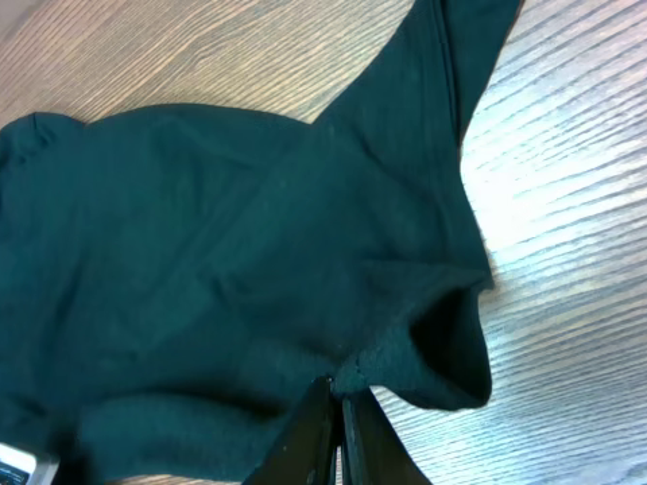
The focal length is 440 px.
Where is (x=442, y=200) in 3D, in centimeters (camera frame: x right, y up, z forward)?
(7.6, 2.7, 27.7)

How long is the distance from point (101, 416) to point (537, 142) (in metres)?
0.412

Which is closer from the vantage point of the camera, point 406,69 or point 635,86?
point 635,86

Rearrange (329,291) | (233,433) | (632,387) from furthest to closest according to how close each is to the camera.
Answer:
(233,433) > (329,291) > (632,387)

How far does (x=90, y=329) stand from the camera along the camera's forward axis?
1.335ft

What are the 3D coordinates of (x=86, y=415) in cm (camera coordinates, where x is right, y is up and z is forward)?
(-21.5, -15.8, 40.3)

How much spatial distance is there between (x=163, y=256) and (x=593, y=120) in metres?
0.327

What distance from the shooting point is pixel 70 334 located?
0.418 m

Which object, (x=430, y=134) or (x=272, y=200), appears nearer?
(x=430, y=134)

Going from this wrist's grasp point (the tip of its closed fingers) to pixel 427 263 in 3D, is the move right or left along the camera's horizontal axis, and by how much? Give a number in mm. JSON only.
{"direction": "right", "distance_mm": 65}

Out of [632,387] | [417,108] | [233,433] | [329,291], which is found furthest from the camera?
[233,433]

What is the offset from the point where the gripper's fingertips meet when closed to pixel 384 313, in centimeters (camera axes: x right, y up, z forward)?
(3.8, -1.3, 19.7)

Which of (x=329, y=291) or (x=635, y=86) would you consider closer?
(x=635, y=86)

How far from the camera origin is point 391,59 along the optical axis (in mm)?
294

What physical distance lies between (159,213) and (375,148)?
19.4cm

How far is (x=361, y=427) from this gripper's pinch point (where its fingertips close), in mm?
27

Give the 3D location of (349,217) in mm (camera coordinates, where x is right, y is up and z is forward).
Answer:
(18, 17, 303)

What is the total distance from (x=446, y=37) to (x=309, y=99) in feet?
0.339

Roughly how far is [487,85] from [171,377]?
0.327 metres

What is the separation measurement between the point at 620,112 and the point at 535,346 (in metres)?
0.142

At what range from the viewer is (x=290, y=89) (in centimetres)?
32.8

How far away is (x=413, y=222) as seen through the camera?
0.285 metres

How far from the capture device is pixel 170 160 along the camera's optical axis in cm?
36.7

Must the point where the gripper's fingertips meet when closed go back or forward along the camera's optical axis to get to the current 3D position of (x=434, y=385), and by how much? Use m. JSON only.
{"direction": "forward", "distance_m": 0.170}

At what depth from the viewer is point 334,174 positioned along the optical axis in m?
0.306

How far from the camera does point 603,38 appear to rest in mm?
243

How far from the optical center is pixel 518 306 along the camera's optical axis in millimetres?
258
